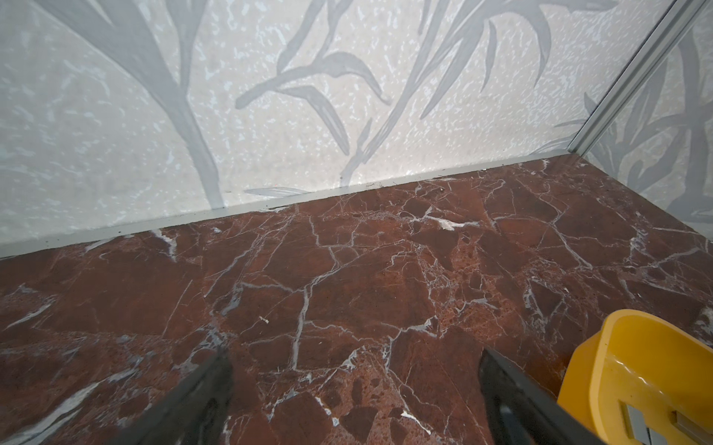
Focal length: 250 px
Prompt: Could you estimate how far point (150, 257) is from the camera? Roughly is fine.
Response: ~30cm

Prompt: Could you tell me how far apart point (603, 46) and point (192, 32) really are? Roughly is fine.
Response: ~67cm

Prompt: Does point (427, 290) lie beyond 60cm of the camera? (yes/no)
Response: no

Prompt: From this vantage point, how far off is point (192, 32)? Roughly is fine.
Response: ~25cm

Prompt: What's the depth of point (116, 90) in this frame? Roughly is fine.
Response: ~26cm

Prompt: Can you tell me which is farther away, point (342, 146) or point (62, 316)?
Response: point (342, 146)

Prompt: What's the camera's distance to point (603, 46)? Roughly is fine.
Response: ~46cm

